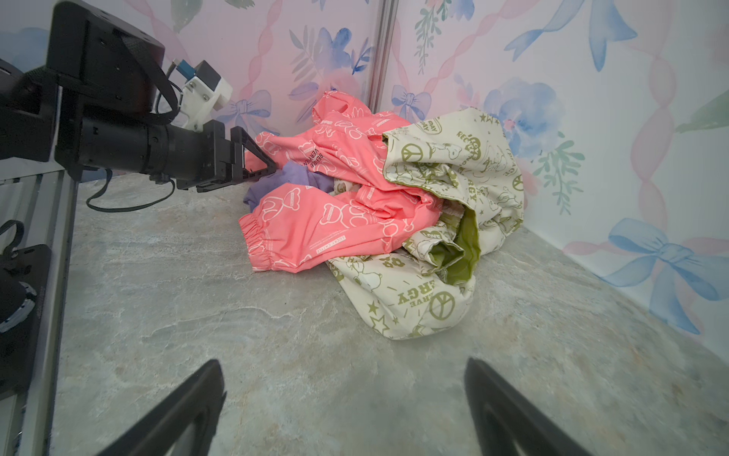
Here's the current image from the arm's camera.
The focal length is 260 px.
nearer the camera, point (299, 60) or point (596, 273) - point (596, 273)
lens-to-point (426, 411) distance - 26.8 centimetres
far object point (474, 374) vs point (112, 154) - point (112, 154)
